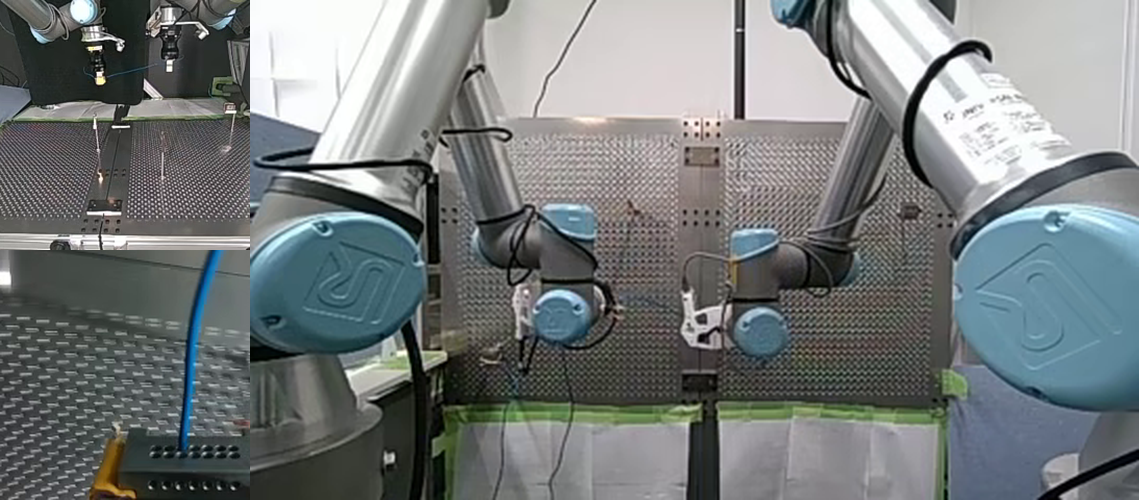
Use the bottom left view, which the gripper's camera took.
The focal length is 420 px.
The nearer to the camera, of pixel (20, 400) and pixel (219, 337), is pixel (219, 337).
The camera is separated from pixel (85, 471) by 0.49 m.
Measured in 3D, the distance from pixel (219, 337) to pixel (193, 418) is 0.09 m.
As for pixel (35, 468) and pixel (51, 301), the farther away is pixel (35, 468).
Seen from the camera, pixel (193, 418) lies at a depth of 0.44 m.
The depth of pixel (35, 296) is 0.44 m.
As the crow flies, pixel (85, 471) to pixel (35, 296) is 0.20 m.
